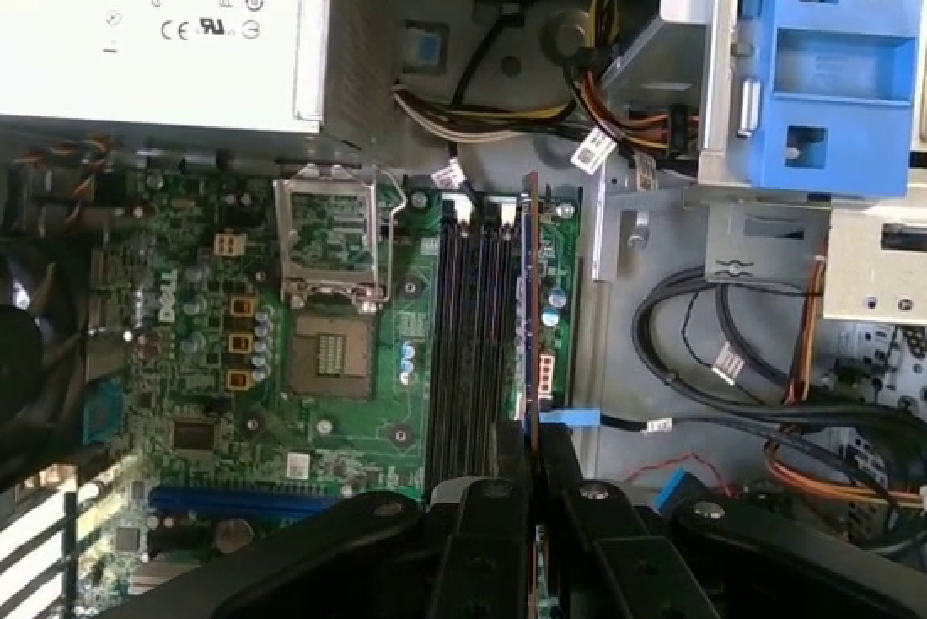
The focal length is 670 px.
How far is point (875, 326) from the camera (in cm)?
32.9
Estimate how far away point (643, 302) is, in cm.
33.8
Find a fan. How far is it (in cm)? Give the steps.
Pixel: (14, 309)
Endpoints: (15, 240), (15, 479)
Size in the image = 479 − 240 = 239 px
Real size ≈ 9.0 cm
Depth = focal length × real size ÷ size in the image = 670 × 9.0 ÷ 239 = 25.2 cm
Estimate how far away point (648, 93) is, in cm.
28.6
